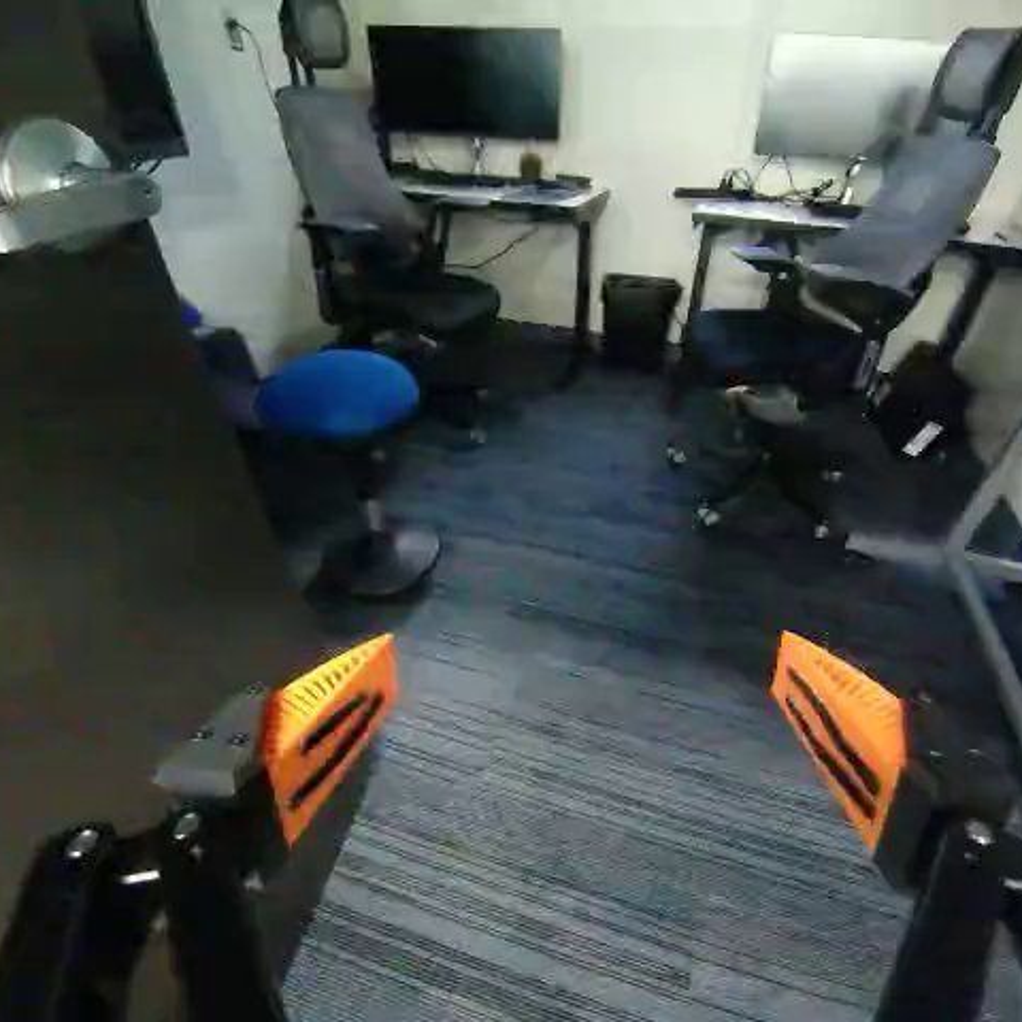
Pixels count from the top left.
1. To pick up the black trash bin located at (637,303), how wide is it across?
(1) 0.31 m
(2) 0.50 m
(1) 0.31 m
